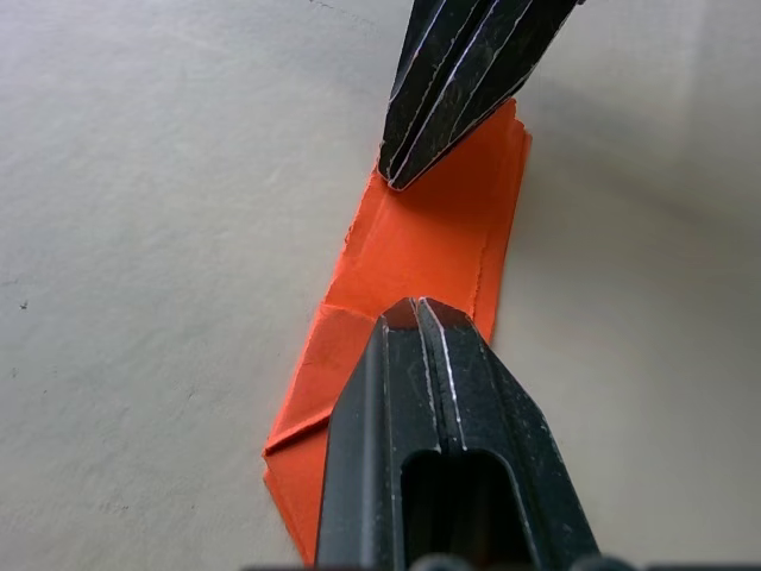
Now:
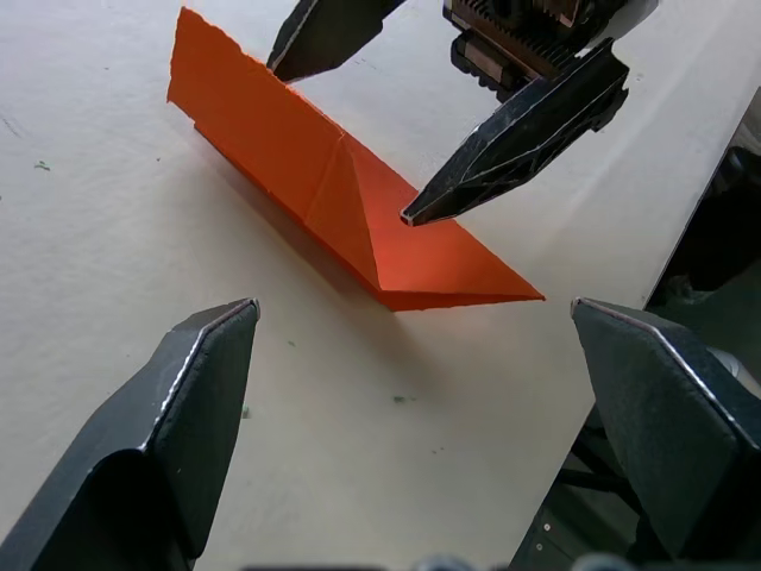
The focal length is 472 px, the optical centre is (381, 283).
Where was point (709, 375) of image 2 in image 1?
on the gripper
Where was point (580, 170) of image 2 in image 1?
[665, 47]
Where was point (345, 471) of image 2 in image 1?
out of view
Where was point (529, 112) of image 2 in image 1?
moved
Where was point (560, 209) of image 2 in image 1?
[665, 123]
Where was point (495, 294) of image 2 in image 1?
moved
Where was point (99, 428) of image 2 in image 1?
on the gripper
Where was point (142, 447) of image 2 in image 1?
on the gripper
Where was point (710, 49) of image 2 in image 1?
out of view
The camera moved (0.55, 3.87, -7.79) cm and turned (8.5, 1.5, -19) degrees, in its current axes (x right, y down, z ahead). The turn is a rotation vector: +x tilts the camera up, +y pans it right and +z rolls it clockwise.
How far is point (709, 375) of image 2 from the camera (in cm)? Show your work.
Same point in image 1: it moves with the camera, so can't triangulate
Depth by eye ~ 6.6 cm
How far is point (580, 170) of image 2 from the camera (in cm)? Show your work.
Same point in image 1: (665, 47)
Lens distortion: small
With the camera's turn undone = (665, 47) rotated by (-8.5, -1.5, 19) degrees = (683, 225)
Parallax in x = 683 - 580 = 103 px
Pixels from centre = 683 - 381 = 302 px
Depth = (focal length * move right - pixels from centre * move ahead) / parallax = (472 * 0.55 - 302 * (-7.79)) / 103 = (259.6 - (-2352.58)) / 103 = 2612.18 / 103 = 25.4 cm
